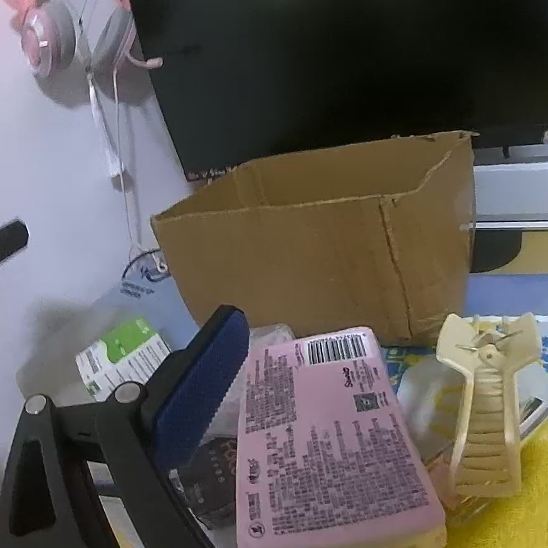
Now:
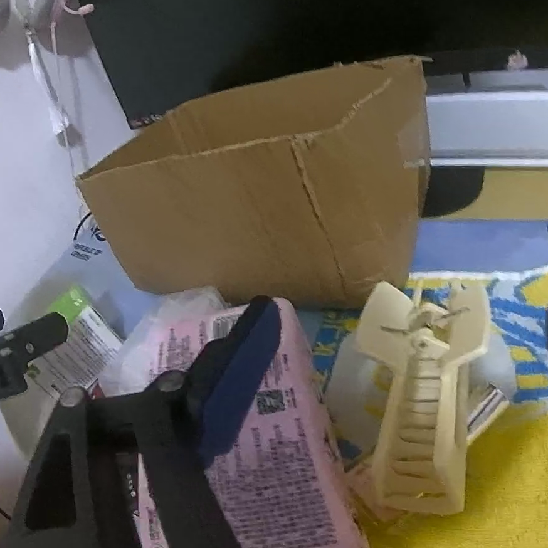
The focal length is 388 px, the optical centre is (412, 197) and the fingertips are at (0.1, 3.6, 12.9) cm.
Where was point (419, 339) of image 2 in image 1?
[486, 352]
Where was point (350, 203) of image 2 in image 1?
[420, 253]
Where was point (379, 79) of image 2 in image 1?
[438, 151]
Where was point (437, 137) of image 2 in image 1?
[481, 203]
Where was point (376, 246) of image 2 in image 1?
[439, 291]
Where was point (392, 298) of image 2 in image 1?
[461, 325]
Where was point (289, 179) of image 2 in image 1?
[375, 231]
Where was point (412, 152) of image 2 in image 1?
[464, 216]
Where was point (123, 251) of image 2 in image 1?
[191, 288]
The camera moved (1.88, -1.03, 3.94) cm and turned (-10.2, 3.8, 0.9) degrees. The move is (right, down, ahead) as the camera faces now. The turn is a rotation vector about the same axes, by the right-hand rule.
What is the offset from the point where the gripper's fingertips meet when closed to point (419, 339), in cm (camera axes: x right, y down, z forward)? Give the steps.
Same point in image 1: (486, 352)
Lens distortion: too large to triangulate
Depth ≈ 12.0 cm
Right of the camera ≈ 0.2 cm
Down from the camera ≈ 4.6 cm
Offset = (right, down, depth) - fingertips = (0.2, 4.6, 12.0) - (0.1, 3.6, 12.9) = (0.1, 1.0, -0.9) cm
Between the fingers? yes
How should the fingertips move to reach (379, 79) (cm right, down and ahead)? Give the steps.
Same point in image 1: (438, 151)
Lens distortion: too large to triangulate
Depth ≈ 28.0 cm
Right of the camera ≈ -2.5 cm
Down from the camera ≈ -8.9 cm
Offset = (right, down, depth) - fingertips = (-2.5, -8.9, 28.0) - (0.1, 3.6, 12.9) = (-2.6, -12.5, 15.1) cm
Between the fingers? no
